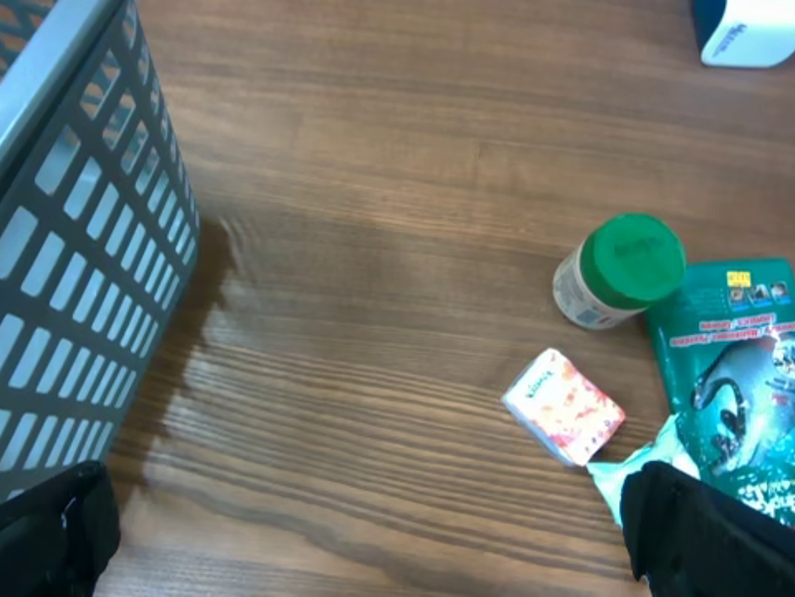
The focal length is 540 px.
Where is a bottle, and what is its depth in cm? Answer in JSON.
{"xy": [620, 272], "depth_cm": 36.7}
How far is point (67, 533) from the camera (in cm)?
8.1
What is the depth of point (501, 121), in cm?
50.0
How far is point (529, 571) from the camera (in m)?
0.39
